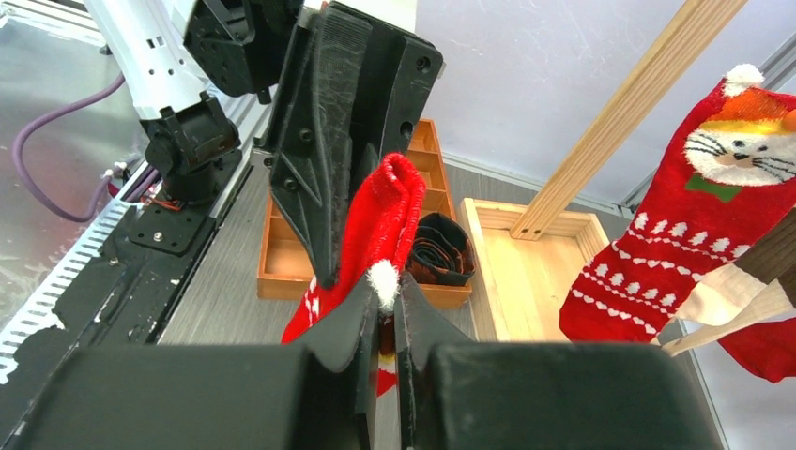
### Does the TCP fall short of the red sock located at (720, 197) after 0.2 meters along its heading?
no

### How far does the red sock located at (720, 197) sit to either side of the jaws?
right by 0.231 meters

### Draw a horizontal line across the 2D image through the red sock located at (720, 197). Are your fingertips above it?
no

